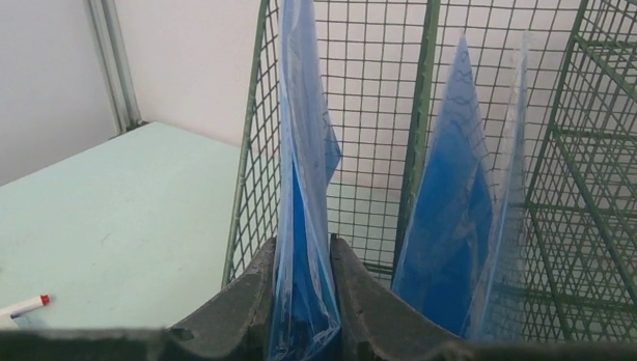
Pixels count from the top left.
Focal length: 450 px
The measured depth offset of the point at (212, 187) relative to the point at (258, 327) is 462 millimeters.
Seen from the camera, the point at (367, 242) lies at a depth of 446 millimeters.
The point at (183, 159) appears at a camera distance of 605 millimeters.
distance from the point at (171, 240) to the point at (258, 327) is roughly 400 millimeters
